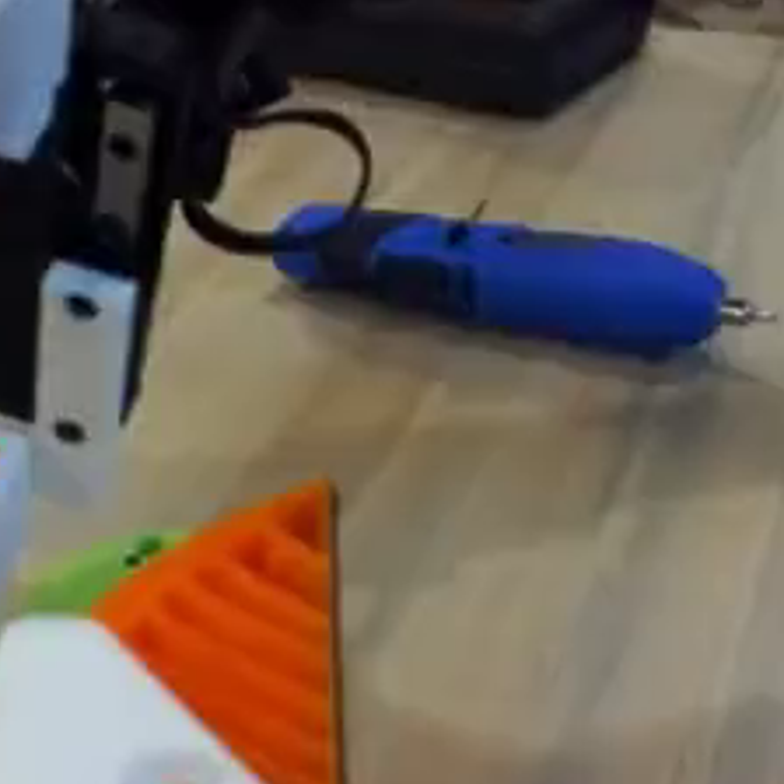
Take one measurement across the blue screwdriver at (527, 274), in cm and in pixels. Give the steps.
Actual span ≈ 4.5 cm
Edges: (518, 332), (535, 228)
Span in the image = √((535 − 518)² + (332 − 228)²) = 105 px
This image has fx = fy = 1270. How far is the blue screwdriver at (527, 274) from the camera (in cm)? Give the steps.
Depth = focal length × actual span ÷ span in the image = 1270 × 4.5 ÷ 105 = 54.4 cm
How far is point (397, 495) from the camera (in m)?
0.481
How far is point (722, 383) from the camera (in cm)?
53.7
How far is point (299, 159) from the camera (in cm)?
74.2
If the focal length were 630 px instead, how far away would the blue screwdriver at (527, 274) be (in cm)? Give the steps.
Depth = focal length × actual span ÷ span in the image = 630 × 4.5 ÷ 105 = 27.0 cm
